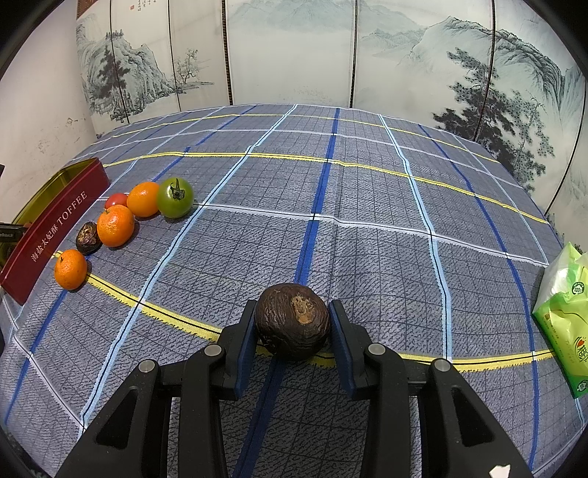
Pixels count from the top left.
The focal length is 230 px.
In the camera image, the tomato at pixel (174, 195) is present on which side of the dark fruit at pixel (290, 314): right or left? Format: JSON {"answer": "left"}
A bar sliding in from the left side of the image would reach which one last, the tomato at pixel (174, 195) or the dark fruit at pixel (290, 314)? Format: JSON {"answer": "the dark fruit"}
